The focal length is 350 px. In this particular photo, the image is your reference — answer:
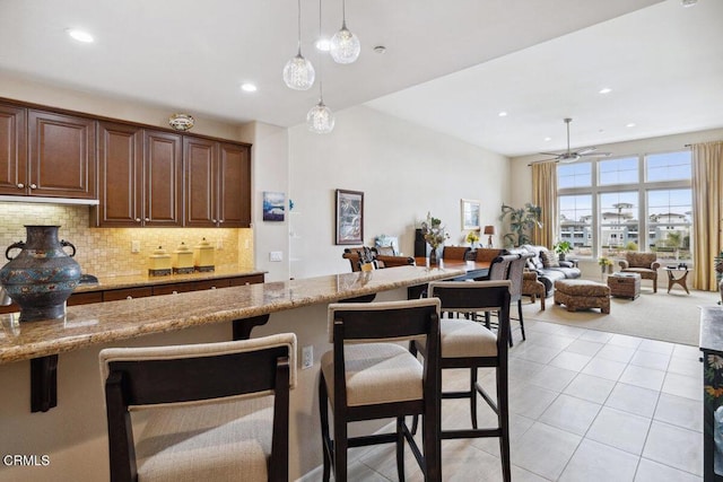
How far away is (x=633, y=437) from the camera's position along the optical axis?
88.2 inches

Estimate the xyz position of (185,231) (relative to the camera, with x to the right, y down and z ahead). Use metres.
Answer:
(-2.08, -0.11, 4.13)

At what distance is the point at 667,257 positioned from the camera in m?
8.29

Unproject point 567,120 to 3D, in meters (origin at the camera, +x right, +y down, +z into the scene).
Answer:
(4.01, -2.35, 6.78)

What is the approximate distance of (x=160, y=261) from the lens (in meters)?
3.71

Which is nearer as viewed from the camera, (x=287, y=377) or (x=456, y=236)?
(x=287, y=377)

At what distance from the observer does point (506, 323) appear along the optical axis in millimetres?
1721

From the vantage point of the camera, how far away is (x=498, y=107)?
6.21 metres

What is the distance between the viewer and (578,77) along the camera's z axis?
4.91 m

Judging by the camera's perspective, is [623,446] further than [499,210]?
No

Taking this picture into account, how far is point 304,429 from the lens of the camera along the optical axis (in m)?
1.82

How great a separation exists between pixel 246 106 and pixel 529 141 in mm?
7319

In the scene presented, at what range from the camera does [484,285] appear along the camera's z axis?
5.56ft

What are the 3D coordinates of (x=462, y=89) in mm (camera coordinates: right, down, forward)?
(1562, -2338, 5383)

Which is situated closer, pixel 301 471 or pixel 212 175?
pixel 301 471

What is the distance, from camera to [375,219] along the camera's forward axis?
6316 mm

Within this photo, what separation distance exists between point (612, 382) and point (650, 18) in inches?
141

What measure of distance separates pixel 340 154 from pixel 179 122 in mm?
2542

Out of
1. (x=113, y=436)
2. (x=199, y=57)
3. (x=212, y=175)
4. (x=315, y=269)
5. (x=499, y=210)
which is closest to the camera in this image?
(x=113, y=436)

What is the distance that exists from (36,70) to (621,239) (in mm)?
11101

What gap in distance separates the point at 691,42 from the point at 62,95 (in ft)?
21.9

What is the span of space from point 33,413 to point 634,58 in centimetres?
618

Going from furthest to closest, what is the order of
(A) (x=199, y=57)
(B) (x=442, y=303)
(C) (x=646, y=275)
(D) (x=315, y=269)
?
(C) (x=646, y=275) → (D) (x=315, y=269) → (A) (x=199, y=57) → (B) (x=442, y=303)
